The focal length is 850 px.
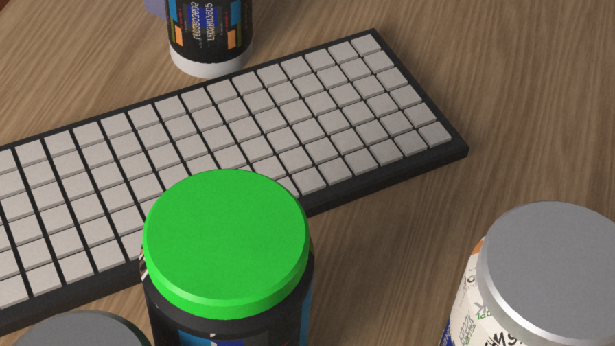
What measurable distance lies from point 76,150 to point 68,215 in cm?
5.1

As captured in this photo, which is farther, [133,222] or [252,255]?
[133,222]

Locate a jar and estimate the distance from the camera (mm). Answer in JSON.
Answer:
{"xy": [227, 263], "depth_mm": 360}

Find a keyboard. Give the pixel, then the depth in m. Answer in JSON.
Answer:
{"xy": [246, 119], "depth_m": 0.573}

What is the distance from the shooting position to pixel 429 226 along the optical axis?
0.55 meters

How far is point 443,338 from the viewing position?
431mm

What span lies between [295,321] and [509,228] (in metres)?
0.10

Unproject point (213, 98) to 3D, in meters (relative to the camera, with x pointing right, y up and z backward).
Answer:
(-0.064, 0.051, -0.584)

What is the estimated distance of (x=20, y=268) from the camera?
1.628ft

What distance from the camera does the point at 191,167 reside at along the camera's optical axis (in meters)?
0.55

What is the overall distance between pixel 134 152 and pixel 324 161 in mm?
123

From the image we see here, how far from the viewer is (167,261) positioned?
0.36 meters

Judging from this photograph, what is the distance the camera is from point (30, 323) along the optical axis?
1.591 feet

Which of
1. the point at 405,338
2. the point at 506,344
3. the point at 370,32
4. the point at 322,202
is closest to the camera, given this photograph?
the point at 506,344

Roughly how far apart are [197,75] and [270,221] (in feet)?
0.88

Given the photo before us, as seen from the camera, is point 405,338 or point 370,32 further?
point 370,32

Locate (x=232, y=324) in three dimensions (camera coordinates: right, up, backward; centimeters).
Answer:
(-3.2, -6.4, -36.2)

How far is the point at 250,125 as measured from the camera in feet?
1.87

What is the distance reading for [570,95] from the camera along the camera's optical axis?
0.62 metres
